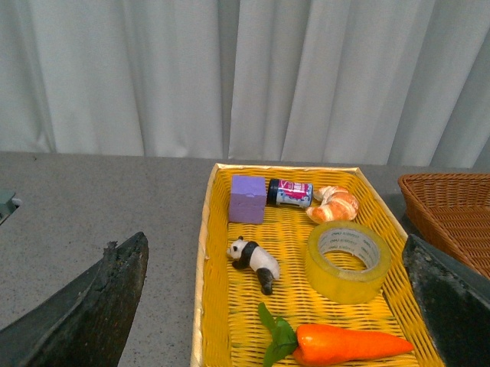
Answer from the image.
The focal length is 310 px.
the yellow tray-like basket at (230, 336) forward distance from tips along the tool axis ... 13.7 cm.
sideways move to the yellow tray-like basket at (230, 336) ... Left: 2.6 cm.
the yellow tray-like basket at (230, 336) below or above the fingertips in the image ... Below.
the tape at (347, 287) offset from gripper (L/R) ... Right: 11.9 cm.
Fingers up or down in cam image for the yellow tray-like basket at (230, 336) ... Down.
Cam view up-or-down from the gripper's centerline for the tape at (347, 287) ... Down.
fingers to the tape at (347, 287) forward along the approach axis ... 18.8 cm.
